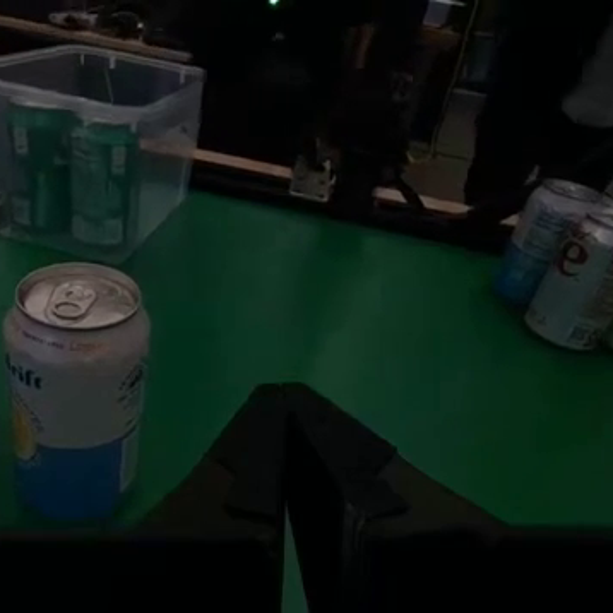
Query: What planar nudge makes the fingers point straight at the green Sprite can at (105, 139)? Use a full sentence.
Result: For a straight-on approach to the green Sprite can at (105, 139), shift the end effector 11.4 cm to the left and 3.4 cm up.
Query: Give the along-axis distance from the fingertip plane to the green Sprite can at (105, 139). Use a full sentence.
Result: The forward offset of the green Sprite can at (105, 139) from the gripper's fingertips along the tool axis is 39.8 cm.
